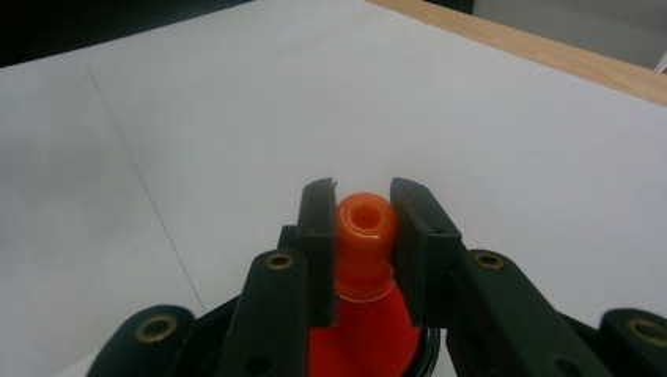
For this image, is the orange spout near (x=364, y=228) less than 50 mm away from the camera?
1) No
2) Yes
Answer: 1)
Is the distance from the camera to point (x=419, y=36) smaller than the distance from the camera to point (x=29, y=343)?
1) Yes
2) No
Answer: 2)
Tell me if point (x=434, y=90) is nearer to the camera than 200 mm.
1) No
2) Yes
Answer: 1)
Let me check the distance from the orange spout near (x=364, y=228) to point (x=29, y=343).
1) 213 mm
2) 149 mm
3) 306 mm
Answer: 2)
